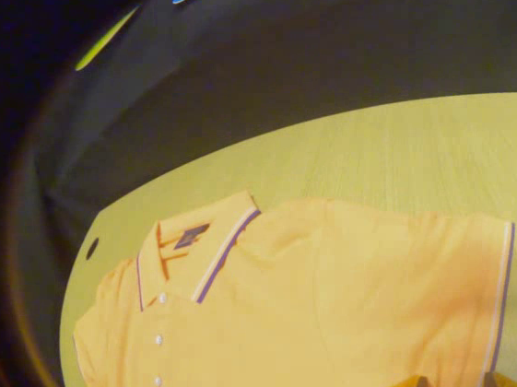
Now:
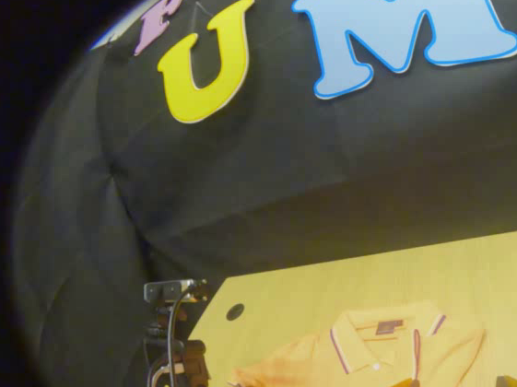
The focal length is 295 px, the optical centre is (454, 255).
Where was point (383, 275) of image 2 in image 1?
[216, 172]
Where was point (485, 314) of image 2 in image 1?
[313, 206]
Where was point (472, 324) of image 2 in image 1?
[289, 223]
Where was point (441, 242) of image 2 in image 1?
[297, 124]
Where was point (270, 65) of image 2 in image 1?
out of view
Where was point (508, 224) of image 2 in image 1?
[387, 93]
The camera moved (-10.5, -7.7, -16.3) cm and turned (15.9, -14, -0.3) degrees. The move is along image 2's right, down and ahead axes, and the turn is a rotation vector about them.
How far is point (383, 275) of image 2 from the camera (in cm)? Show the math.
In image 1: (216, 172)
Lens distortion: too large to triangulate
Depth by eye ≈ 53.8 cm
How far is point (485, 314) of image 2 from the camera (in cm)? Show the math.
In image 1: (313, 206)
Lens distortion: too large to triangulate
Depth by eye ≈ 41.7 cm
